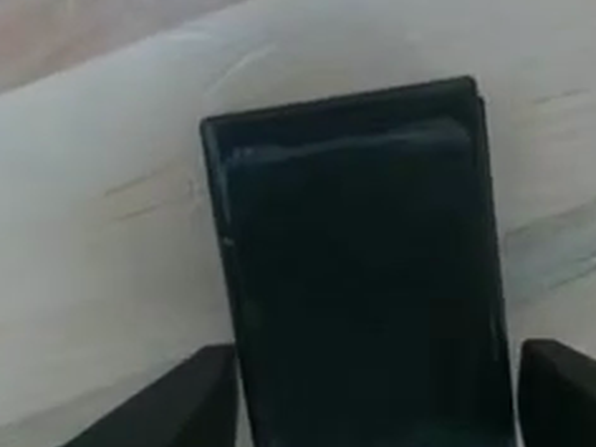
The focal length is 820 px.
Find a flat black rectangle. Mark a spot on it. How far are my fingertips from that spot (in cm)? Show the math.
Where the fingertips would meet: pixel (389, 379), depth ≈ 11.0 cm
Flat black rectangle: pixel (362, 319), depth ≈ 10.1 cm
Ahead = object depth - fingertip depth = 10.1 - 11.0 = -0.9 cm
Right of the fingertips ≈ -0.4 cm
Down from the fingertips ≈ -0.9 cm
Distance = sqrt(ahead^2 + right^2 + down^2) = sqrt((-0.9)^2 + (-0.4)^2 + (-0.9)^2) = 1.3 cm
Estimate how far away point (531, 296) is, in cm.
12.4
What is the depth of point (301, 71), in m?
0.116
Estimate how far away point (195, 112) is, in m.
0.116
